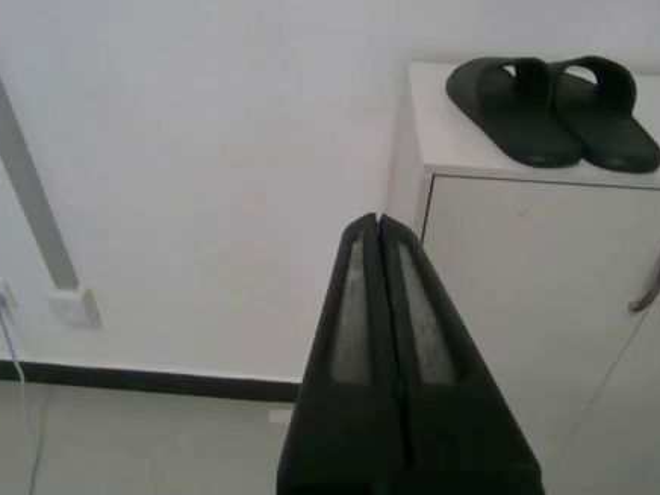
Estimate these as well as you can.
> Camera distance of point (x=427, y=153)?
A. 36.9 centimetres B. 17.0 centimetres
A
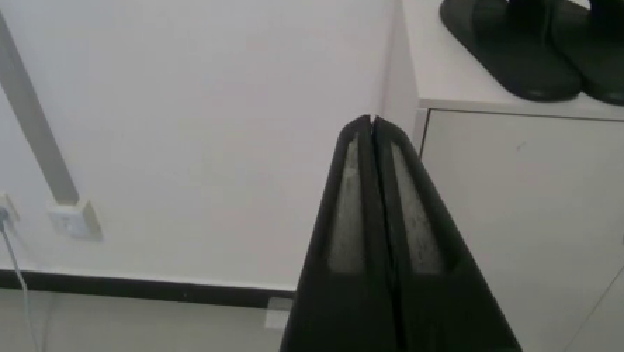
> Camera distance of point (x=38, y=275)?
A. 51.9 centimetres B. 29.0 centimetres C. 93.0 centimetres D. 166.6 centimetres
C
